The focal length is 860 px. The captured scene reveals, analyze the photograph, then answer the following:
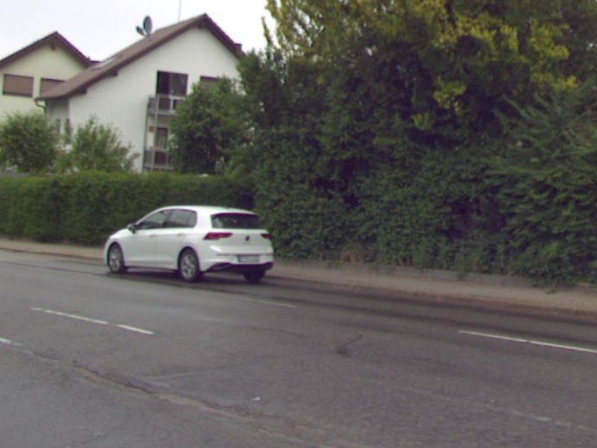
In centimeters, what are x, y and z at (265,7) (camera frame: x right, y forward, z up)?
(-77, 2078, 513)

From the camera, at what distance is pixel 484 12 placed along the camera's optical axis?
57.2 feet

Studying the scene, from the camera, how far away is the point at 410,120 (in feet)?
61.8

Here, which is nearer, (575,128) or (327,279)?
(575,128)

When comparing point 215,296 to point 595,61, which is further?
point 595,61

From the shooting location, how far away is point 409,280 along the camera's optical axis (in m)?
17.1

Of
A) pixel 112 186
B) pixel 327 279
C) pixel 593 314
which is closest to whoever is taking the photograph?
pixel 593 314

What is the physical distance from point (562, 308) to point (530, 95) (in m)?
5.09

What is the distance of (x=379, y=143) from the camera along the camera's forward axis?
18.8 m

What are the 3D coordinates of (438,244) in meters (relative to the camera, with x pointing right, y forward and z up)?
(2.92, 17.70, -0.41)

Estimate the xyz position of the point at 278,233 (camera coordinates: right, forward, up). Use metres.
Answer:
(-0.34, 15.98, -0.17)

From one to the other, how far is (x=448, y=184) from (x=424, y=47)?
9.05ft

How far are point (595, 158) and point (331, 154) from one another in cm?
670

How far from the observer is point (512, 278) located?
15.9m

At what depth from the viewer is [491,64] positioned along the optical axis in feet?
53.5

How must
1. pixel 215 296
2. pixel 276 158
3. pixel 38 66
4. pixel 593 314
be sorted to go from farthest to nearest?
1. pixel 38 66
2. pixel 276 158
3. pixel 215 296
4. pixel 593 314

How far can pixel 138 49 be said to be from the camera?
167 ft

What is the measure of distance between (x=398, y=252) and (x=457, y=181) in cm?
211

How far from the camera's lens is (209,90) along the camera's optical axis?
41.6m

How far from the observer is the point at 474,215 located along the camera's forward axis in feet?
56.6

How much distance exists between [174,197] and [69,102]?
80.4ft

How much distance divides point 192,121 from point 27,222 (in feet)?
34.3

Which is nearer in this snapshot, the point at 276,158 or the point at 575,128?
the point at 575,128
